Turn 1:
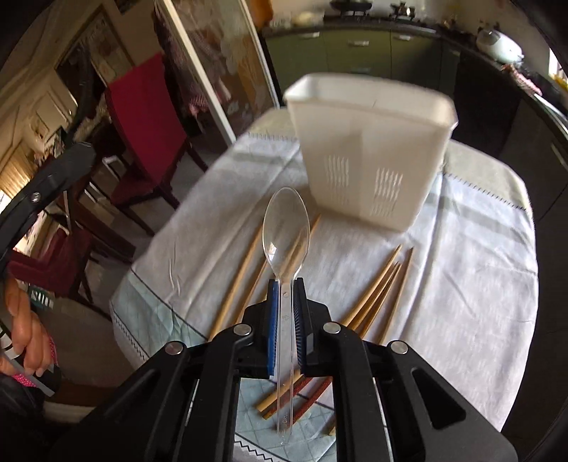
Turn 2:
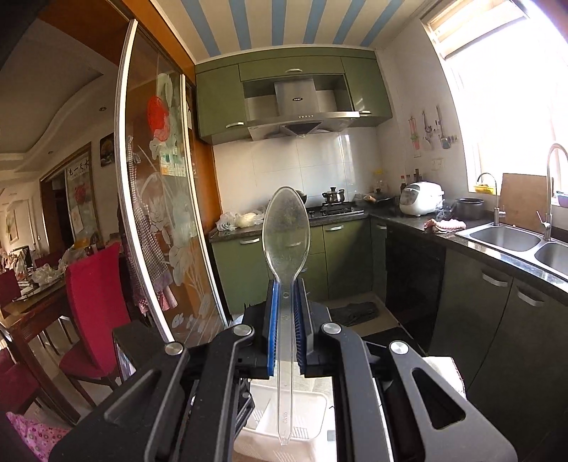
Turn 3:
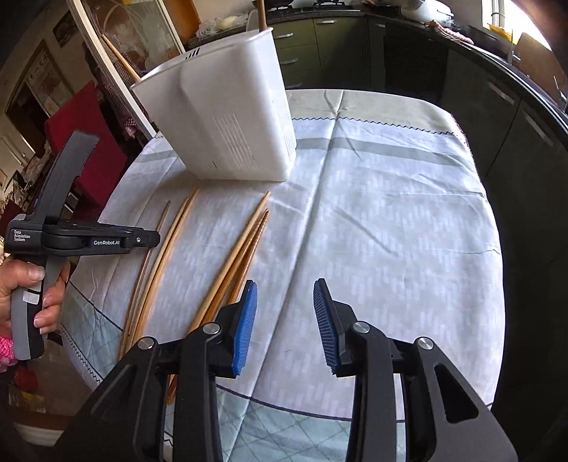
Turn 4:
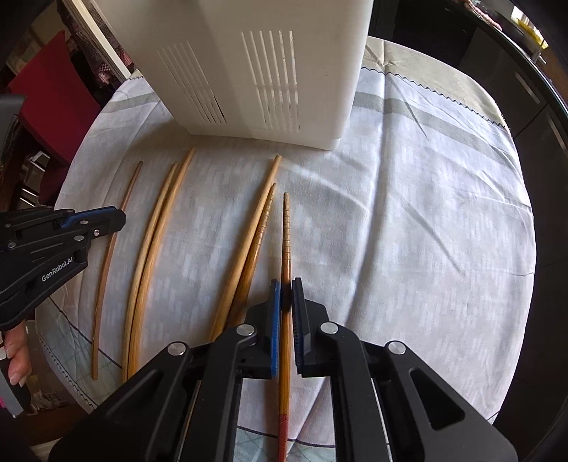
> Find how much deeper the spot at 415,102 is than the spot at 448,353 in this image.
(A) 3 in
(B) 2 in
B
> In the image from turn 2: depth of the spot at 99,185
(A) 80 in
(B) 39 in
A
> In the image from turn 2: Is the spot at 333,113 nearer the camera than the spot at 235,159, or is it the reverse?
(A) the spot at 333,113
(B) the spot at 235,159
A
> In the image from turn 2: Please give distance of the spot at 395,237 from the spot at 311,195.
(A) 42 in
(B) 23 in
A
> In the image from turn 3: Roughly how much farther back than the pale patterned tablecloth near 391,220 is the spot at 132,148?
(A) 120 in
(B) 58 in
B
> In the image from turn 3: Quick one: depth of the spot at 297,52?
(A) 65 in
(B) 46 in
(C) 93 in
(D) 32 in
B
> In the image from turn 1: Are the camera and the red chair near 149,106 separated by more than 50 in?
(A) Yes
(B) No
B
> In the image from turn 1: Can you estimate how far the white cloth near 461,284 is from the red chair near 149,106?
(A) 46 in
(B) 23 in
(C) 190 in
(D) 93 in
A
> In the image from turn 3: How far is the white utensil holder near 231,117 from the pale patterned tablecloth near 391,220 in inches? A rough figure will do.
7 in
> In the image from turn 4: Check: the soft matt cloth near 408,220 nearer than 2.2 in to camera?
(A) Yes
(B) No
B
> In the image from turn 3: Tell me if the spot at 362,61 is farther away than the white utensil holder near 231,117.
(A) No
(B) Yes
B
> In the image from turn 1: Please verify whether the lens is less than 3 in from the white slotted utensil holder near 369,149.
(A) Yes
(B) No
B
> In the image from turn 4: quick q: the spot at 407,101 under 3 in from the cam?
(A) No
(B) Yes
A
